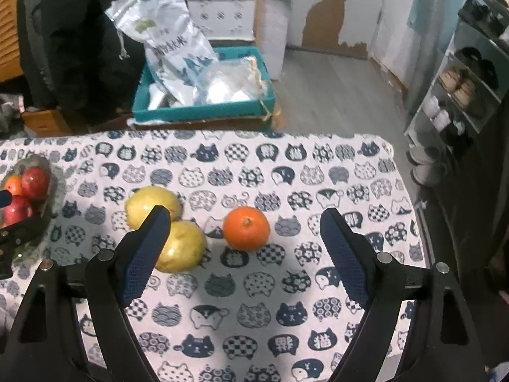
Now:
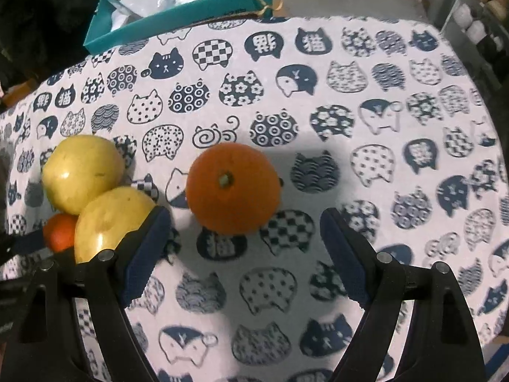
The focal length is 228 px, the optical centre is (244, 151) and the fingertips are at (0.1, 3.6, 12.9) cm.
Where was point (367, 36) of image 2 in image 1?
[330, 149]
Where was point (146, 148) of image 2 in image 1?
[191, 202]
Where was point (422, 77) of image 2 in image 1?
[361, 174]
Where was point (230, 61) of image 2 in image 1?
[246, 159]
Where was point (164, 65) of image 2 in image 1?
[206, 153]
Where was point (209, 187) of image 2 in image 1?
[238, 225]
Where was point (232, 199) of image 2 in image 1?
[250, 233]
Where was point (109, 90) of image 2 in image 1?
[165, 159]
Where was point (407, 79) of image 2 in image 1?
[350, 176]
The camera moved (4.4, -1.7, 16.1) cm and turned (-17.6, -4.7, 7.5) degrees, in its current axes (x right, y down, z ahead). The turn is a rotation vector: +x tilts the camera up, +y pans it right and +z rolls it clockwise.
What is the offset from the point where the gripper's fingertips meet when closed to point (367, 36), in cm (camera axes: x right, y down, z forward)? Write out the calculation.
In image 1: (330, 149)
Lens distortion: too large to triangulate
Depth ~ 20.0 cm
Right of the camera ~ 13.7 cm
Down from the camera ~ -12.7 cm
Offset = (right, down, depth) - fingertips = (13.7, -12.7, 20.0) - (0.1, 3.6, 12.9) = (13.6, -16.3, 7.1) cm
If I closed now, would that point be between the fingertips? no
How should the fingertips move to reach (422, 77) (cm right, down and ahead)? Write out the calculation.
In image 1: (361, 174)
Lens distortion: too large to triangulate
Depth ~ 18.0 cm
Right of the camera ~ 19.3 cm
Down from the camera ~ -8.0 cm
Offset = (right, down, depth) - fingertips = (19.3, -8.0, 18.0) - (0.1, 3.6, 12.9) = (19.2, -11.6, 5.1) cm
If I closed now, would that point be between the fingertips? no
